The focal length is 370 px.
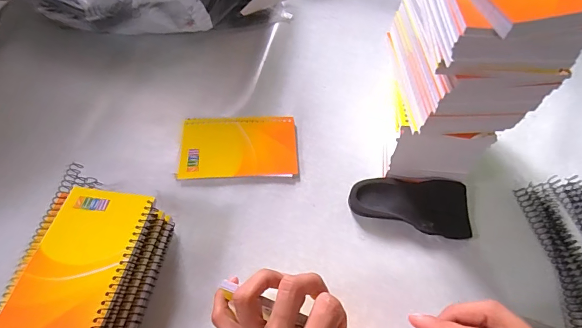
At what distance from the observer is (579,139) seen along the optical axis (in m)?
0.423

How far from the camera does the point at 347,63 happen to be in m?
0.504

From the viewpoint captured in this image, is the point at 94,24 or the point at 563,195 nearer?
the point at 563,195

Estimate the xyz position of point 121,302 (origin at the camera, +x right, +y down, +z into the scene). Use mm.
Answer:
(-138, 112, 298)

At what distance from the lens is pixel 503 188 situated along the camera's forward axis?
0.393 metres

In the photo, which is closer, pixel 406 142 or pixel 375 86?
pixel 406 142

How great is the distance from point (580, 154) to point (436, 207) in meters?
0.183

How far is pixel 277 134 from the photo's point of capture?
1.406 ft

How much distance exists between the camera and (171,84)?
48.3 cm

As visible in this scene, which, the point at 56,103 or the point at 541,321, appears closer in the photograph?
the point at 541,321

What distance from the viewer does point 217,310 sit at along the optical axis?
0.911ft

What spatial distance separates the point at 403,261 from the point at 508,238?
0.108m

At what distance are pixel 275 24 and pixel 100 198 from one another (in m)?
0.354

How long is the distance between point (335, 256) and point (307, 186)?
84mm

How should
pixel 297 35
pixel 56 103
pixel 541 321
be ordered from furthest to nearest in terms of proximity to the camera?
pixel 297 35 > pixel 56 103 > pixel 541 321

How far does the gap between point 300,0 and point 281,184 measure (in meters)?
0.324

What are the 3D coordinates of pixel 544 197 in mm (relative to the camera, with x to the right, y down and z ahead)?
(264, 35, 382)

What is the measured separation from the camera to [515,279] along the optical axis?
0.342 meters

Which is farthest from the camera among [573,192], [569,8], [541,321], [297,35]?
[297,35]

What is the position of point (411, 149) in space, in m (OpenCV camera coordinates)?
(0.114, -0.014, 0.346)

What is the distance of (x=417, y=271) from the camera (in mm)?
350

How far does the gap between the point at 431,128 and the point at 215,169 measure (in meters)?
0.227

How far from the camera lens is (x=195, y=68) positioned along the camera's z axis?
0.497 meters
